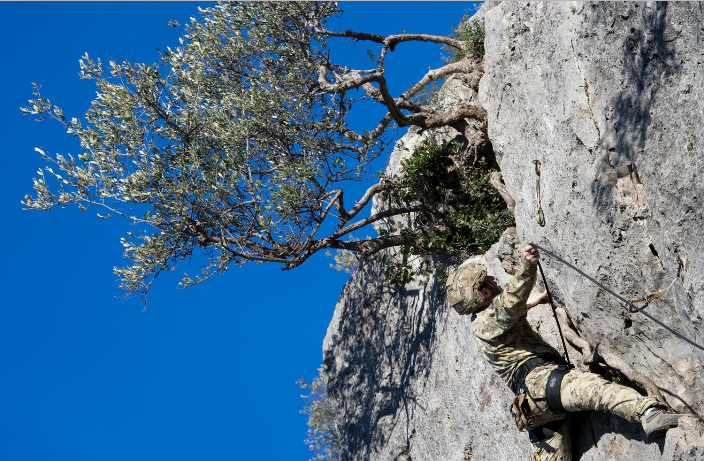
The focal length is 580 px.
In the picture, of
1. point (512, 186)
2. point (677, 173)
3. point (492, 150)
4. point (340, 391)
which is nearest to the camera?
point (677, 173)

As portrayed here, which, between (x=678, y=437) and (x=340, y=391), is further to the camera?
(x=340, y=391)

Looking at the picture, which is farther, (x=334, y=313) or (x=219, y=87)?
(x=334, y=313)

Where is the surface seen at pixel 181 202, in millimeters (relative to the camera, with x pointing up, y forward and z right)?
(523, 10906, -3185)

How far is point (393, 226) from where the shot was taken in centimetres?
1498

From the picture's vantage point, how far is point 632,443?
7.15 m

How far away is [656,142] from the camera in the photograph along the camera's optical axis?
21.4ft

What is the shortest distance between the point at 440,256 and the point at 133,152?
6.64m

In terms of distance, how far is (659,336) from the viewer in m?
7.06

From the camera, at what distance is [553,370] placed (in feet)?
24.8

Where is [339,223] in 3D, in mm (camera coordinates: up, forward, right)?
(134, 12000, -247)

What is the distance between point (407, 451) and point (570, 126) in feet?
26.8

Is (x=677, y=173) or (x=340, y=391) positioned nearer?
(x=677, y=173)

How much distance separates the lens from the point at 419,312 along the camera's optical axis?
515 inches

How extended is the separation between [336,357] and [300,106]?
22.9 feet

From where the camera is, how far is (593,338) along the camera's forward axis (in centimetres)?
817

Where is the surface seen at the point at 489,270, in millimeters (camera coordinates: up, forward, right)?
(-726, 10594, 2486)

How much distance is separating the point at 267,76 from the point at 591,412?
9.00 metres

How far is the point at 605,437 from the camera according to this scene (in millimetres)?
7578

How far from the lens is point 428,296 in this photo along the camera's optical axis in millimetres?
12891

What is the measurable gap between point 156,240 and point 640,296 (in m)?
8.44

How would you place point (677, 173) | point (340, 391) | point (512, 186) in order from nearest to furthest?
point (677, 173) → point (512, 186) → point (340, 391)

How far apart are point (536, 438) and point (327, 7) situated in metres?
10.1
